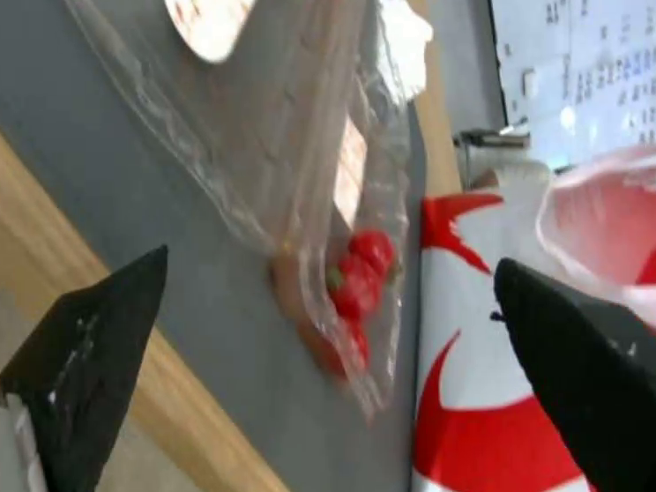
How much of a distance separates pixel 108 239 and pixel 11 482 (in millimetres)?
68

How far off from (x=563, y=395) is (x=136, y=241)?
0.387 feet

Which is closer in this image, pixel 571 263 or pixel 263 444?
pixel 263 444

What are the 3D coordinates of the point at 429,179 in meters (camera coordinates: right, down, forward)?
(0.133, -0.065, 0.581)

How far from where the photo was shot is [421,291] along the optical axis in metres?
0.44

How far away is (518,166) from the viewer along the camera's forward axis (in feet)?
7.57

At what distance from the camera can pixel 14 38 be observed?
99 millimetres

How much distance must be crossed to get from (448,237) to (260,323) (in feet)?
0.98

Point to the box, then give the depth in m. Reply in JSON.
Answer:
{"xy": [271, 131], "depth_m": 0.201}

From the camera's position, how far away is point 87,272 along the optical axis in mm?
110

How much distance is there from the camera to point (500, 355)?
1.110 ft

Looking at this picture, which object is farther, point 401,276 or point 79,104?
point 401,276

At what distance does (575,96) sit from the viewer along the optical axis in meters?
3.31

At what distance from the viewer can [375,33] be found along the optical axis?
37.5 cm

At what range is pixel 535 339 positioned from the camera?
11.2 cm

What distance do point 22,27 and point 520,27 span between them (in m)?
3.45

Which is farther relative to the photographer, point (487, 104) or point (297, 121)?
point (487, 104)

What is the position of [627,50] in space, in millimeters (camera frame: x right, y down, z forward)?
(1824, -892, 2804)
